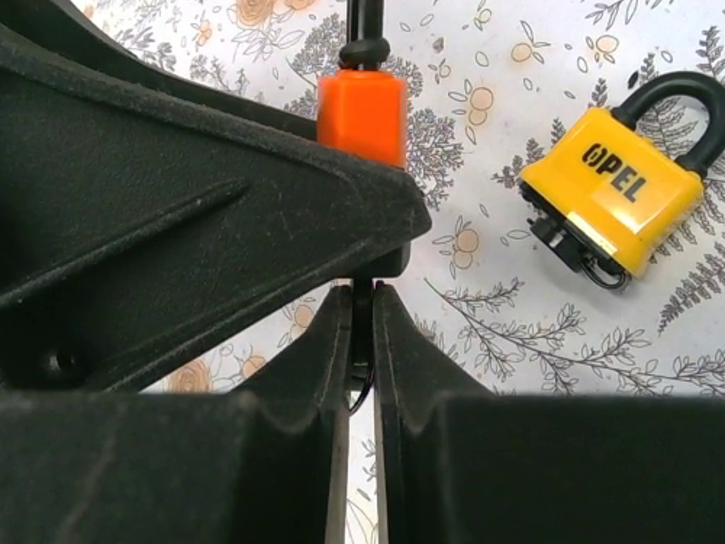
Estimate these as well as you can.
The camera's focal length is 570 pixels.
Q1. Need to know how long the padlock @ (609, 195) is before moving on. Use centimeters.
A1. 7.2

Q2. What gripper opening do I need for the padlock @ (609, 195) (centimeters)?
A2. 4.4

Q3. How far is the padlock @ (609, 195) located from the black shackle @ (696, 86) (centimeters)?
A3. 4.5

